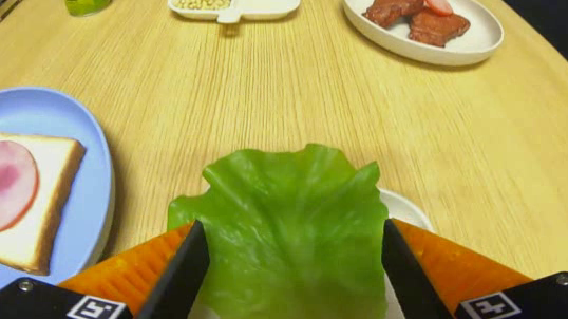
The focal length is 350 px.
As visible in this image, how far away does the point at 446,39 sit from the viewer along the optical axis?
13.01 inches

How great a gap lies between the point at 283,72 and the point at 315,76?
2.9cm

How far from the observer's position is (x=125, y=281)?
10.3 centimetres

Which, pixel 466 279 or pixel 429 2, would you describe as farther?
pixel 429 2

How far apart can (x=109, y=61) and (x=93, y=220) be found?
7.63 inches

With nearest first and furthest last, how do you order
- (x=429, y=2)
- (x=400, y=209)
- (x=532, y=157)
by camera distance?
1. (x=400, y=209)
2. (x=532, y=157)
3. (x=429, y=2)

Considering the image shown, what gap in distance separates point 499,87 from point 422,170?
0.167 meters

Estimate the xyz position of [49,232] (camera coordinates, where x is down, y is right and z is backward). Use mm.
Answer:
(59, -137, -168)

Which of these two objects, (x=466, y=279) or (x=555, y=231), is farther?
(x=555, y=231)

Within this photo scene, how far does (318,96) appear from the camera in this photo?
281 mm

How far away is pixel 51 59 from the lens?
0.959 feet

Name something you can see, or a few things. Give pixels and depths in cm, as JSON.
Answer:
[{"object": "leaf", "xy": [296, 252], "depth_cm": 15.3}]

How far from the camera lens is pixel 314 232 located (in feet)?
0.519

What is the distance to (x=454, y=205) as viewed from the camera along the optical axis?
21.6 cm

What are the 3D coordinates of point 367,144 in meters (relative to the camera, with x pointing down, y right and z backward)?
(-0.012, 0.062, -0.250)

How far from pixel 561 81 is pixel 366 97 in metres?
0.275

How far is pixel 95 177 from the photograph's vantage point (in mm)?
204

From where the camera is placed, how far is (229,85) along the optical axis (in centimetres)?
28.5
